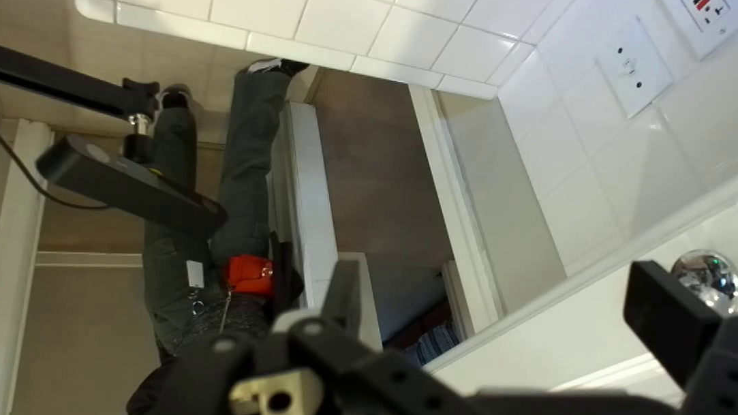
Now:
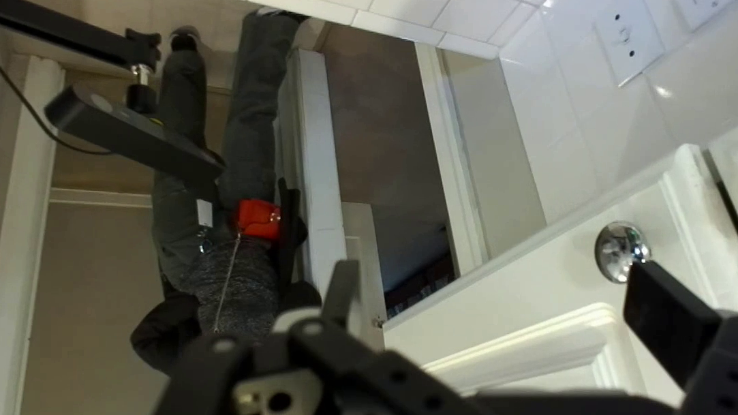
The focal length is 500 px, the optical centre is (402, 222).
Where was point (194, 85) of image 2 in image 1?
[185, 143]
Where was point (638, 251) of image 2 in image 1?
[726, 282]
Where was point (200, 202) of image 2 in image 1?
[189, 264]
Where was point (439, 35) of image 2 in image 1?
[438, 77]
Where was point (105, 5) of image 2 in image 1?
[97, 66]
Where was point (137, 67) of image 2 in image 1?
[134, 117]
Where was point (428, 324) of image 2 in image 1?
[458, 377]
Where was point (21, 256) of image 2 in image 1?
[5, 324]
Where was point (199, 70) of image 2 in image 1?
[190, 127]
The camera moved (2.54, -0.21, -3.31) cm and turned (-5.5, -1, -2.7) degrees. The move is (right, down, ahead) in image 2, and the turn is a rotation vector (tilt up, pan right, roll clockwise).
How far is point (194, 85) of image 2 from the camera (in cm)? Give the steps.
Match in image 1: (185, 143)
Lens distortion: small
Corrected for the turn = (185, 143) rotated by (5.5, 1, 2.7) degrees = (196, 84)
Disparity in x = 196 - 194 = 2 px, too small to triangulate
Depth ≈ 198.9 cm
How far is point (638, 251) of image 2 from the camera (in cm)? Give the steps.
Match in image 1: (726, 282)
Lens distortion: small
Corrected for the turn = (726, 282) rotated by (5.5, 1, 2.7) degrees = (734, 250)
Disparity in x = 734 - 638 = 96 px
Pixels from centre = 734 - 402 = 332 px
Depth = (focal length · move right - pixels from centre · move ahead) / disparity = (500 · 2.54 - 332 · (-3.31)) / 96 = (1270 - (-1098.92)) / 96 = 2368.92 / 96 = 24.7 cm
